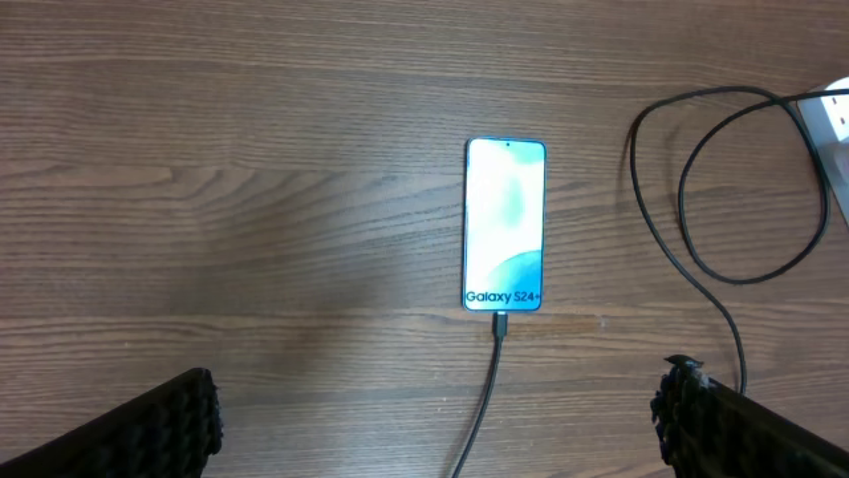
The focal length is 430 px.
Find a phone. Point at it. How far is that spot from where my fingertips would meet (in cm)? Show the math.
Where the fingertips would meet: pixel (421, 392), depth ≈ 9.5 cm
Phone: pixel (506, 161), depth ≈ 39.4 cm
Ahead = object depth − fingertip depth = 39.4 − 9.5 = 29.9 cm
Right of the fingertips ≈ 7.4 cm
Down from the fingertips ≈ -10.5 cm
Distance = √(ahead² + right² + down²) = √(29.9² + 7.4² + (-10.5)²) = 32.5 cm
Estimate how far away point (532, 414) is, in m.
0.41
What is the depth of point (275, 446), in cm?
37.2
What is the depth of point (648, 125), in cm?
42.8
